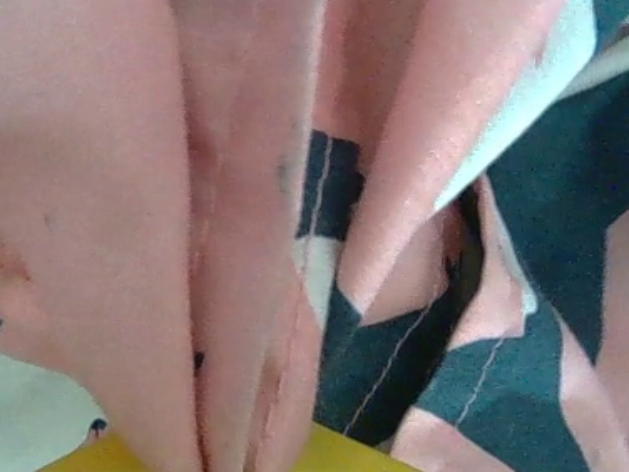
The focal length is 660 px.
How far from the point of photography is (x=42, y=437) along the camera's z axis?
0.637 ft

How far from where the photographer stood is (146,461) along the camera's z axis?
68 mm

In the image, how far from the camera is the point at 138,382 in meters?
0.07

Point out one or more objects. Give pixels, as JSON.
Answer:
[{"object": "pink shirt", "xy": [246, 39]}]

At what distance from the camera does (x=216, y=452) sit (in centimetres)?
6.6

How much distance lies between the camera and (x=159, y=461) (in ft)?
0.22
